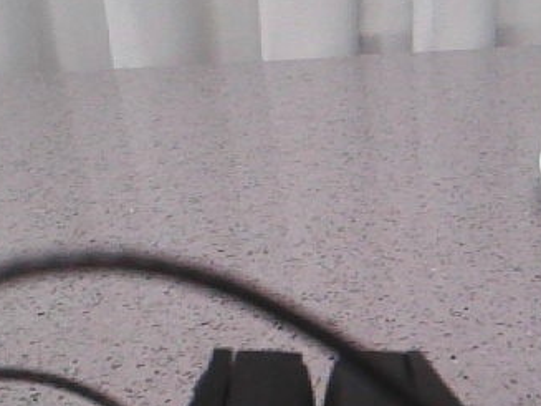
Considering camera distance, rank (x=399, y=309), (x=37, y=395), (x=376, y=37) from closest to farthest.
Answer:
(x=37, y=395) < (x=399, y=309) < (x=376, y=37)

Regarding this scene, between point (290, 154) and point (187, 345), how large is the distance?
0.20m

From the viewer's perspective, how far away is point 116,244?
0.38m

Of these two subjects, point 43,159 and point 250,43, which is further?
point 250,43

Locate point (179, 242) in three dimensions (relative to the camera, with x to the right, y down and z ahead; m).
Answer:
(-0.042, 0.018, 0.378)

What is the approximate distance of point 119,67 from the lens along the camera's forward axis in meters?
0.73

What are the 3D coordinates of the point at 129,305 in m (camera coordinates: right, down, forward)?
(-0.056, 0.041, 0.326)

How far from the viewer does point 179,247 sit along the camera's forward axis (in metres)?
0.37

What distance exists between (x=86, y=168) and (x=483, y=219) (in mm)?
239

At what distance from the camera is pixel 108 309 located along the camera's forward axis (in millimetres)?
325

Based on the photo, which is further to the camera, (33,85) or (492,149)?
(33,85)

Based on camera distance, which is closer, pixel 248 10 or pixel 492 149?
pixel 492 149

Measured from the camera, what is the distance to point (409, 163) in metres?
0.45

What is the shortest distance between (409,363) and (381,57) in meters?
0.61

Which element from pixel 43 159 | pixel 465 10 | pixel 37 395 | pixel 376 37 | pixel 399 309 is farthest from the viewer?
pixel 376 37

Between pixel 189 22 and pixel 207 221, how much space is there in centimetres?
37.0

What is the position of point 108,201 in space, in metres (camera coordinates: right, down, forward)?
(-0.085, -0.001, 0.435)

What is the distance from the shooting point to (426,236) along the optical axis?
35.9 cm

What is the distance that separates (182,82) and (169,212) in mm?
279

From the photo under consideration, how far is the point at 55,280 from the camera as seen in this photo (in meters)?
0.35

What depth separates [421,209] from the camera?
0.39 m

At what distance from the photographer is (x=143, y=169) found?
18.71 inches
